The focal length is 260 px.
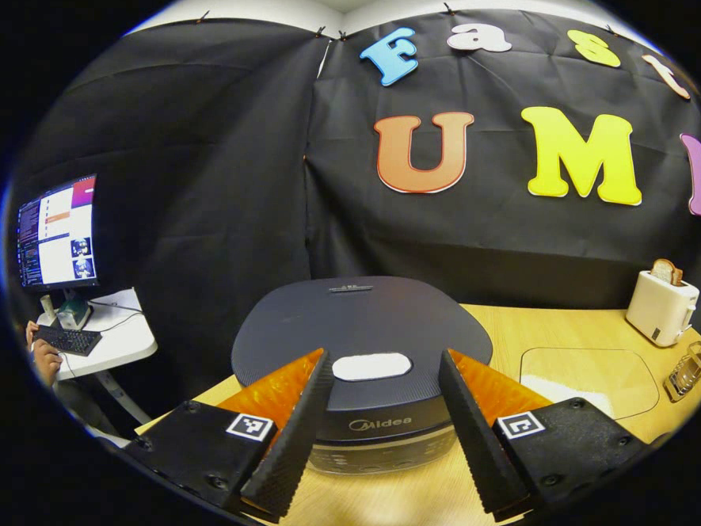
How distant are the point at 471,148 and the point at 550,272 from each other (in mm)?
437

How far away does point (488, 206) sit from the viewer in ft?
1.840

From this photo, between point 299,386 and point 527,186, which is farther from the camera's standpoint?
point 527,186

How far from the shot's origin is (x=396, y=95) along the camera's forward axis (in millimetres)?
656

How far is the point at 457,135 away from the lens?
575mm

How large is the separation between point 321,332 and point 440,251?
1.811 ft

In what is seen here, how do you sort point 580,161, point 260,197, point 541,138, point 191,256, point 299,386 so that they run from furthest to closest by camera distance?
1. point 260,197
2. point 191,256
3. point 541,138
4. point 580,161
5. point 299,386

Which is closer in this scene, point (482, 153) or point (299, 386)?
point (299, 386)

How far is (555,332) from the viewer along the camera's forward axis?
0.407 m

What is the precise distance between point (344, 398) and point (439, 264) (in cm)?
61.4

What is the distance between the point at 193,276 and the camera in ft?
2.390

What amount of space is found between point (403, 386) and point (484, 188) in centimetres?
61.6

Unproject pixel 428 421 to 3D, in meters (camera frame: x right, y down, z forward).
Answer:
(0.042, 0.109, 0.119)

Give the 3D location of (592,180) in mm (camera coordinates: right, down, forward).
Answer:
(568, -230, 361)

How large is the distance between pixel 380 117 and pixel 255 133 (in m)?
0.435

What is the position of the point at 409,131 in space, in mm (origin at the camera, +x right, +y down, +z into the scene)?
(164, -456, 658)

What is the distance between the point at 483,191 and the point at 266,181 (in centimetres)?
68.6

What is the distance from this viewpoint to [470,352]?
14.1 cm

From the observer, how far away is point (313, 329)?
0.600 feet

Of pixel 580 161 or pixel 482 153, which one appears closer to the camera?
pixel 580 161

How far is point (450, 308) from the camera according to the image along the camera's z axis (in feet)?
0.652

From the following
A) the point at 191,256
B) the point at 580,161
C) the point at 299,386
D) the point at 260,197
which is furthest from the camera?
the point at 260,197

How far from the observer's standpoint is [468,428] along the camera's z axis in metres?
0.070
